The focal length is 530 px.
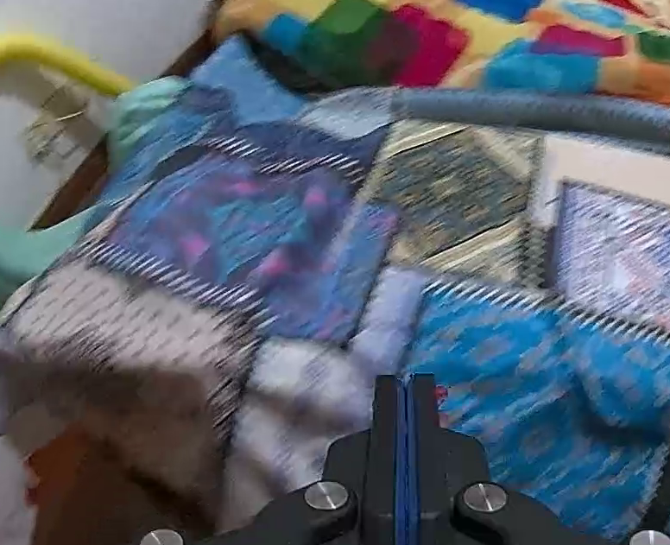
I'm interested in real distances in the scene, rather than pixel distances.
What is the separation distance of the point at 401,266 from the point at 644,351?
0.226 meters

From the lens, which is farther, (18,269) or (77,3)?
(77,3)

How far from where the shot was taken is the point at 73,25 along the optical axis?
1082 millimetres

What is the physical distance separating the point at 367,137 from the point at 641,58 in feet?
1.343

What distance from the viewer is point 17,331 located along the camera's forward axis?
0.417 meters

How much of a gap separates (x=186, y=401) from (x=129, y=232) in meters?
0.173

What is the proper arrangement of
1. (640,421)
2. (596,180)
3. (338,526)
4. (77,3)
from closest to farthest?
(338,526) → (640,421) → (596,180) → (77,3)

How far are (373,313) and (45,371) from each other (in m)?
0.294

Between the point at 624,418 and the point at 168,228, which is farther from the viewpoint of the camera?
the point at 168,228

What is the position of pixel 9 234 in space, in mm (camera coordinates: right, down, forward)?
(-570, -61, 797)

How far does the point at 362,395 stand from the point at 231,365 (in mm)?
100

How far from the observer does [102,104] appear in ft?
4.123

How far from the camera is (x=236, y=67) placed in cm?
74.6

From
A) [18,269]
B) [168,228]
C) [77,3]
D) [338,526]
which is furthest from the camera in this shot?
[77,3]

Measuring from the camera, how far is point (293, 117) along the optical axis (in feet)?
2.547

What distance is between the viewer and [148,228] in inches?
18.24

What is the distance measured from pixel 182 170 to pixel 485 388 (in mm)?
370

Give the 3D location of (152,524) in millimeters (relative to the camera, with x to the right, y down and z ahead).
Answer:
(-305, 402, 752)

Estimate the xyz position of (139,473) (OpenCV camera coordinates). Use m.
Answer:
(-0.202, 0.201, 0.483)

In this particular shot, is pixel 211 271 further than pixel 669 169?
No

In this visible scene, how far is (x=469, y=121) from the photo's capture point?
0.696 meters

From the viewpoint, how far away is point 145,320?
0.404m

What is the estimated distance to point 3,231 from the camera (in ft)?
2.588
